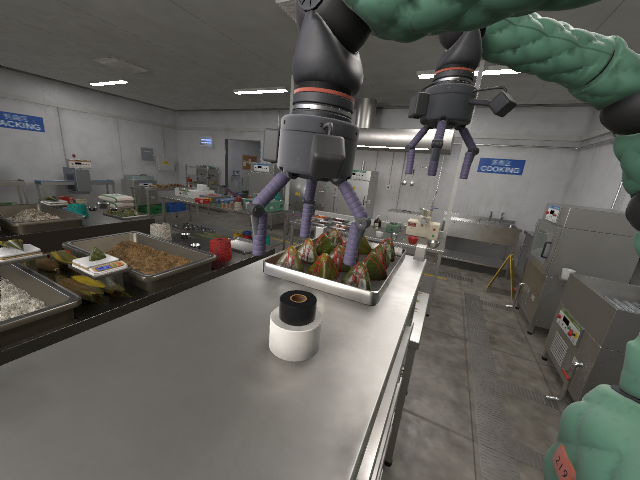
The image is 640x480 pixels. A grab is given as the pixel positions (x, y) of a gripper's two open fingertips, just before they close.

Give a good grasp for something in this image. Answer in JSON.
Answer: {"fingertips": [[268, 321], [326, 315]]}

